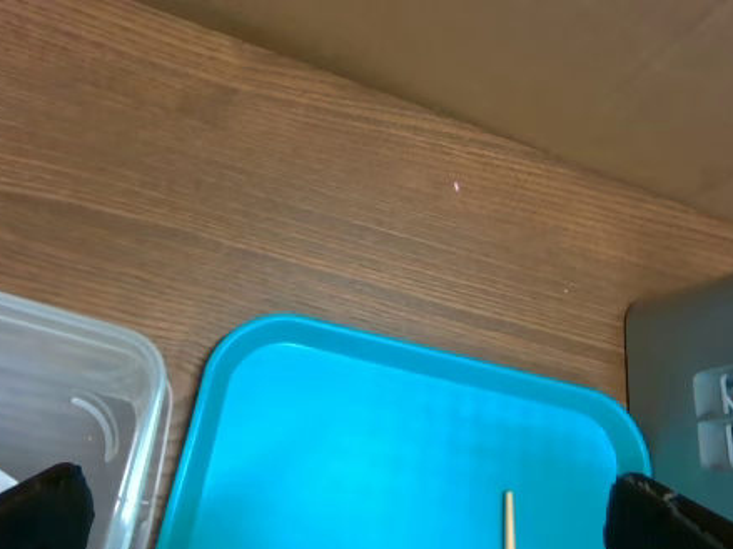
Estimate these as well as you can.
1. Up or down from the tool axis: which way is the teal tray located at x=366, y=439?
Down.
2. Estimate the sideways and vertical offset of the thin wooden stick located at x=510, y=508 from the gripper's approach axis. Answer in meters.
Right: 0.102 m, down: 0.195 m.
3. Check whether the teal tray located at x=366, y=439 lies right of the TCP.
Yes.
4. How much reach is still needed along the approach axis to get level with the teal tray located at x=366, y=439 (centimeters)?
19.0 cm.
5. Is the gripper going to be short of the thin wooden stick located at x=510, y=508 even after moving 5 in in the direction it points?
Yes.
